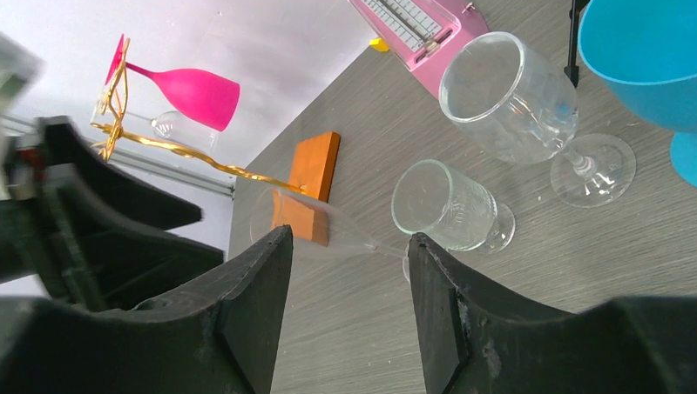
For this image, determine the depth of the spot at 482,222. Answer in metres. about 0.324 metres
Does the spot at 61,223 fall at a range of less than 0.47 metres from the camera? yes
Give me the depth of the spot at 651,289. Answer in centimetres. about 27.0 centimetres
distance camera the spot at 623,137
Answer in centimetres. about 31.3 centimetres
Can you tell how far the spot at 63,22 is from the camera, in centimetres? about 65.2 centimetres
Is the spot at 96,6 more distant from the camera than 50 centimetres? yes
